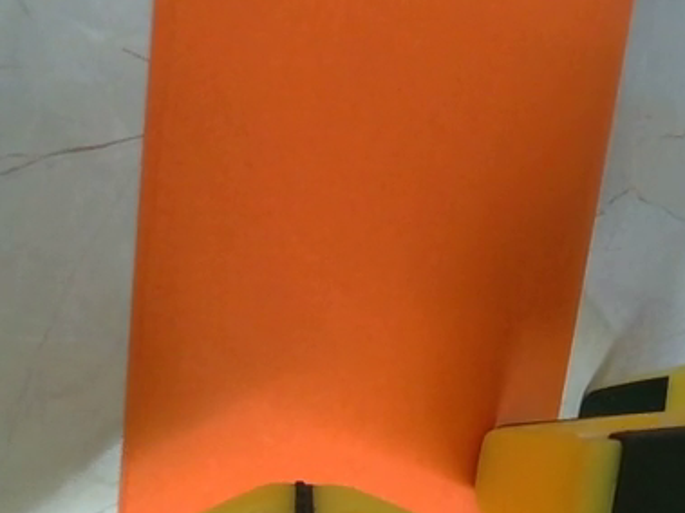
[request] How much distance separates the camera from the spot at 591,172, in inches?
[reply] 6.5 in
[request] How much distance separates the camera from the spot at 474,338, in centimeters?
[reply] 14.3 cm
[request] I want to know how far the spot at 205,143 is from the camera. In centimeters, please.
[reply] 9.8 cm
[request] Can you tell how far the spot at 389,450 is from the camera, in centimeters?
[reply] 13.3 cm
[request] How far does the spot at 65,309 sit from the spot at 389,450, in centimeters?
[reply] 6.9 cm
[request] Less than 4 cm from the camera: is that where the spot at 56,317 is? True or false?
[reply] false
